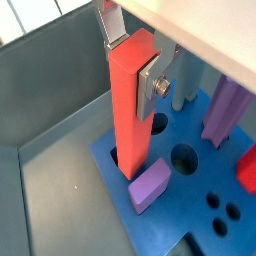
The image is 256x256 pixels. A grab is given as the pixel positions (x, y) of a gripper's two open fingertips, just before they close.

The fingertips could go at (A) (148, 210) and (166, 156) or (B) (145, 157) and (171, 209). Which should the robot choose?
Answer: B

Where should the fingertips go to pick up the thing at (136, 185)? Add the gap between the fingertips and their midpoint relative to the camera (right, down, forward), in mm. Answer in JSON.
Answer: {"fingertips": [[140, 173], [159, 207]], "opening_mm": 43, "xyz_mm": [34, 64, 217]}

